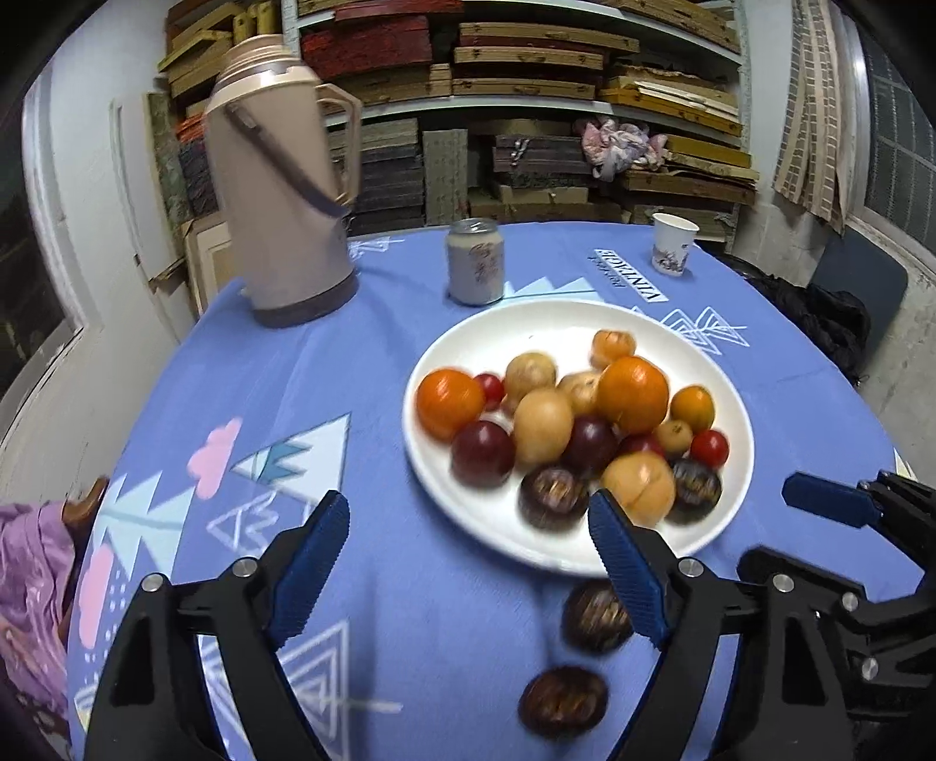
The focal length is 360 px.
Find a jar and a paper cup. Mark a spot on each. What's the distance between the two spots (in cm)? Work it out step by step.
Jar: pixel (475, 261), depth: about 36.2 cm
Paper cup: pixel (673, 243), depth: about 42.6 cm
Difference in the image plane: about 30.0 cm
Depth difference = 42.6 - 36.2 = 6.4 cm
Distance = sqrt(difference in the image plane^2 + depth difference^2) = sqrt(30.0^2 + 6.4^2) = 30.7 cm
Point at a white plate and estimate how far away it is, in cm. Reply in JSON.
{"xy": [468, 346], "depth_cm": 30.4}
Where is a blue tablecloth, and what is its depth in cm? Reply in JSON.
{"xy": [363, 375], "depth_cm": 32.1}
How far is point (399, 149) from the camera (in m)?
1.06
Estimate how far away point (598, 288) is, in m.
0.43
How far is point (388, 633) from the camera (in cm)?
16.2
